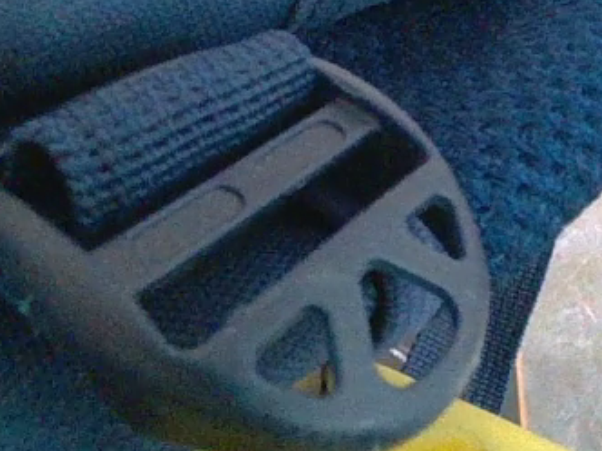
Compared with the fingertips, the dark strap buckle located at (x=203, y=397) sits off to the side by 9 millimeters left.
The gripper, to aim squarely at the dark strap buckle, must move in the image up.
